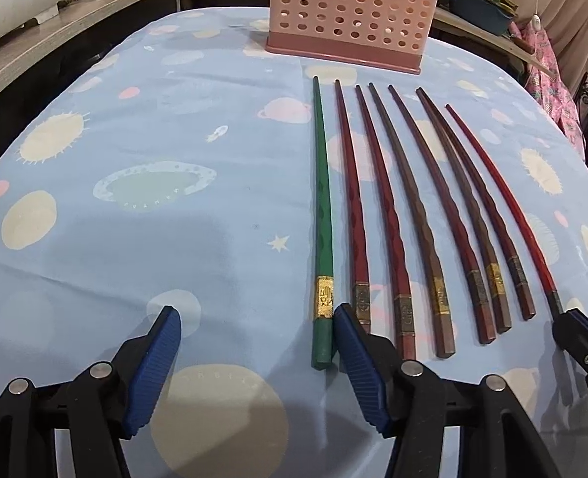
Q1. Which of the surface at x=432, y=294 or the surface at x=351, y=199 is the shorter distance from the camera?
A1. surface at x=432, y=294

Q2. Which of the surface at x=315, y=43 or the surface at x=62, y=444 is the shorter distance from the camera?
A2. surface at x=62, y=444

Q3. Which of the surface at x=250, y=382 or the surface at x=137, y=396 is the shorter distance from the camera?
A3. surface at x=137, y=396

